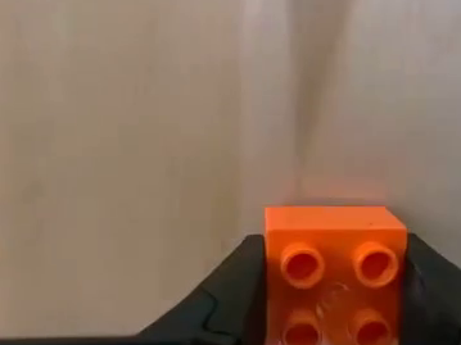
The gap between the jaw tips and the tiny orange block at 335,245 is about 0.6 in.
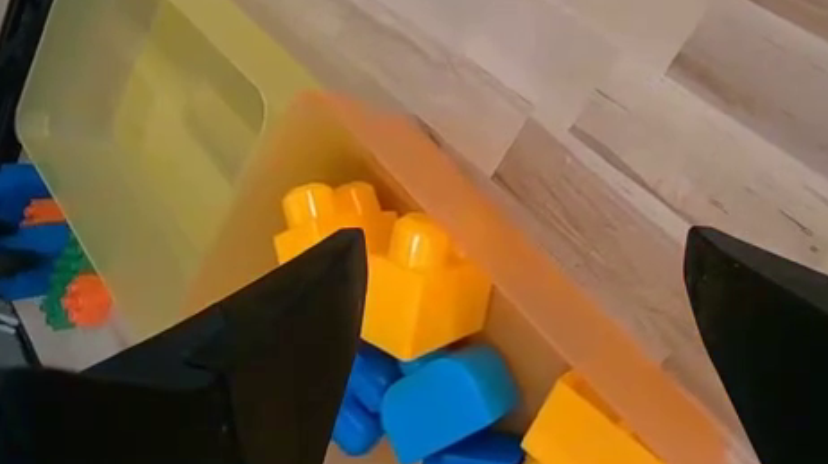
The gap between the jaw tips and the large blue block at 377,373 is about 8.9 in.
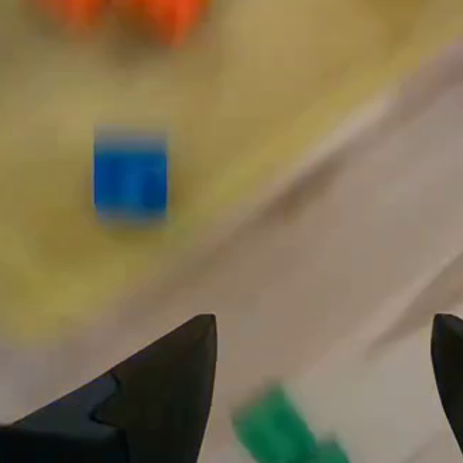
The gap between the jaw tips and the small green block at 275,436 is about 6.7 in.
